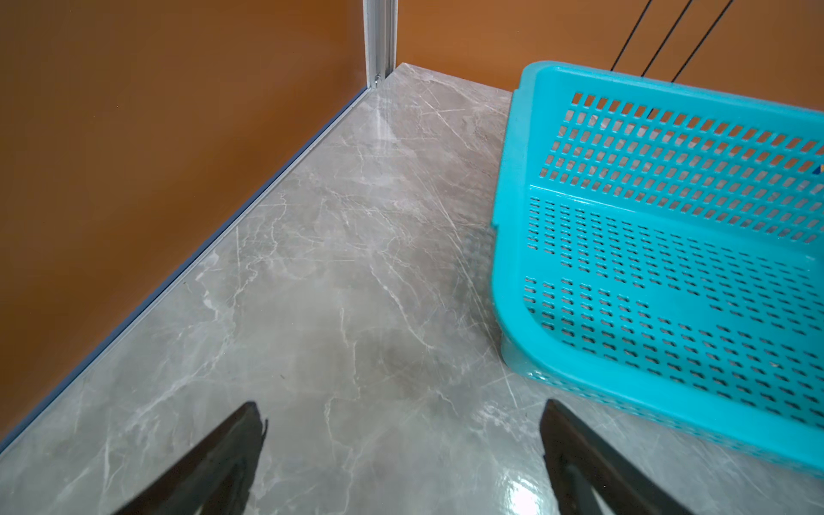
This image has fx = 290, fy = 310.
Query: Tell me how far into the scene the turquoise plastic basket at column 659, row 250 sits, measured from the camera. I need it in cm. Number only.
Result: 27.4
